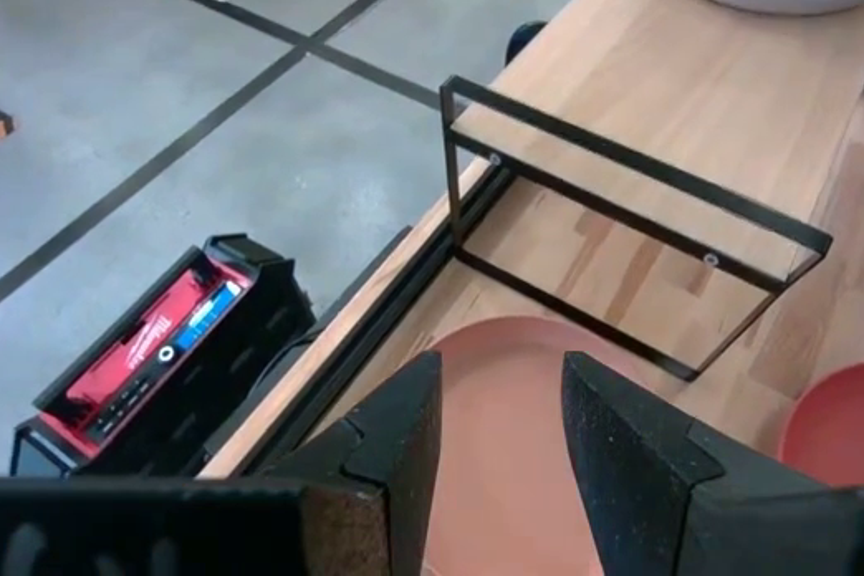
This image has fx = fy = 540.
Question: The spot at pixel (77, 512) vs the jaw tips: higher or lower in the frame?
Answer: lower

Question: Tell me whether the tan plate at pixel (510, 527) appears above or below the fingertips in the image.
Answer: below

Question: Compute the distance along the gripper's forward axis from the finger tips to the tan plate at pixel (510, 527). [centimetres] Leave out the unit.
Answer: 16.8

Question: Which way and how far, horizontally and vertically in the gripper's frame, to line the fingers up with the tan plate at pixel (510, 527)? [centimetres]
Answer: 2.1 right, then 20.5 down

